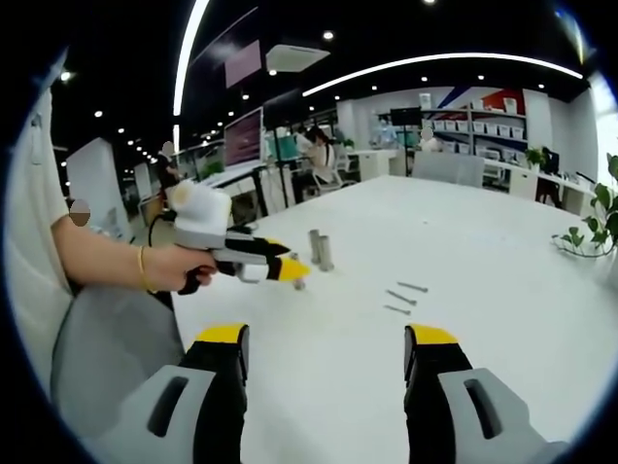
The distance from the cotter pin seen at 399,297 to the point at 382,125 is 555.1 cm.
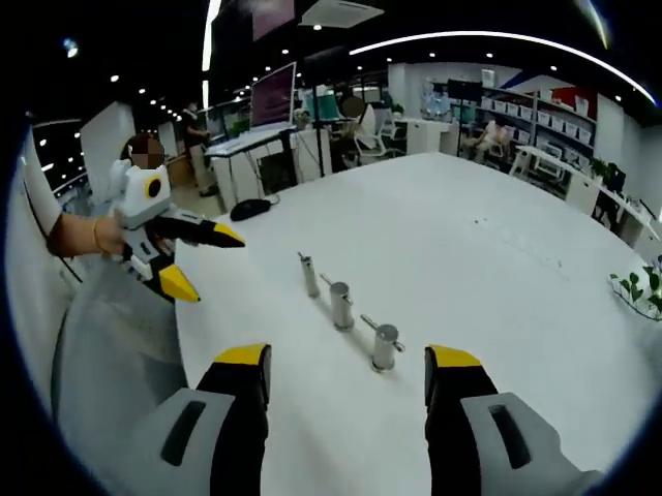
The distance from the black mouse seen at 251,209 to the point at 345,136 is 207.7 cm.
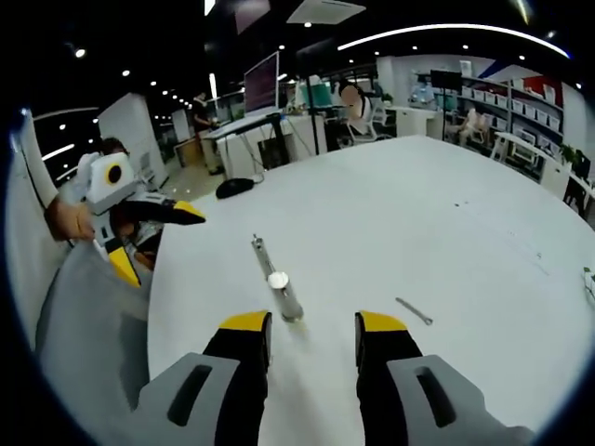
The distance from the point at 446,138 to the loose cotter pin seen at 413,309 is 422.8 cm.
